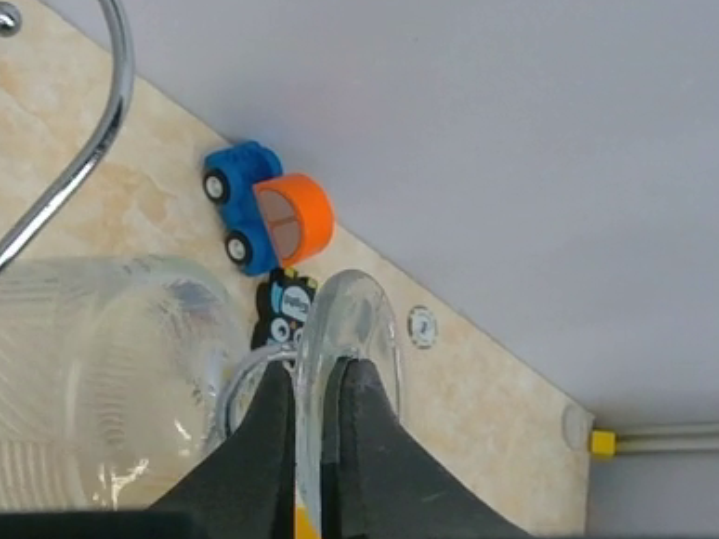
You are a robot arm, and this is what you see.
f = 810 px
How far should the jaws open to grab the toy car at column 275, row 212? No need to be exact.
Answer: 75 millimeters.
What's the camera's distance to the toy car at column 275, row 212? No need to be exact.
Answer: 573 millimeters.
